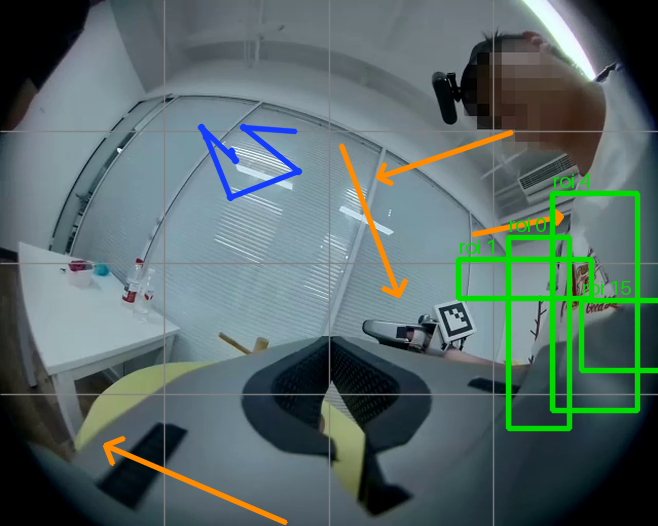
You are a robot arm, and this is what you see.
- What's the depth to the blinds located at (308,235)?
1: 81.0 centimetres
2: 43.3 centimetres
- 1: 81.0 centimetres
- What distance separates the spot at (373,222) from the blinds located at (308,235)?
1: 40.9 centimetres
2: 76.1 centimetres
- 1: 40.9 centimetres
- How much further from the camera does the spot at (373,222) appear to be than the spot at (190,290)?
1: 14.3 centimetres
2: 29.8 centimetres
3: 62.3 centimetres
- 2: 29.8 centimetres
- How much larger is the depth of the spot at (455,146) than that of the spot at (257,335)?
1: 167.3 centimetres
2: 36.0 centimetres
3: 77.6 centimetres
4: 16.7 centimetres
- 3: 77.6 centimetres
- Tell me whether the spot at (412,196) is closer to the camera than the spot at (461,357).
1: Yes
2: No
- 2: No
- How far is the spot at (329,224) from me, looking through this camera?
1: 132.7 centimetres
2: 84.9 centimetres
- 2: 84.9 centimetres
